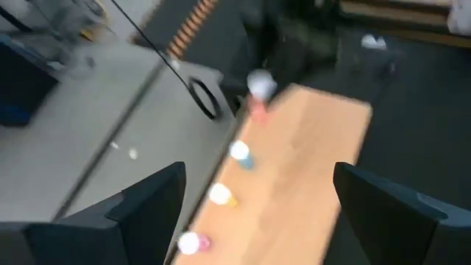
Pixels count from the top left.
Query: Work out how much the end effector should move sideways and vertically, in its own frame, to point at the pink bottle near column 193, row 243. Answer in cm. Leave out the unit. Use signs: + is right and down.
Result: -7.0, 18.8
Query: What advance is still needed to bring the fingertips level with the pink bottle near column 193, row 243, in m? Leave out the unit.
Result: 0.151
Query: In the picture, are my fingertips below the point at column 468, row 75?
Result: yes
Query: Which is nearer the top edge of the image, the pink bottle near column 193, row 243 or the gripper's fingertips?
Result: the gripper's fingertips
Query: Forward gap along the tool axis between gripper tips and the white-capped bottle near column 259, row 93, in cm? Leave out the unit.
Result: 15.3
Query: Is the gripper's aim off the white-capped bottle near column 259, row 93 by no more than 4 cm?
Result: yes
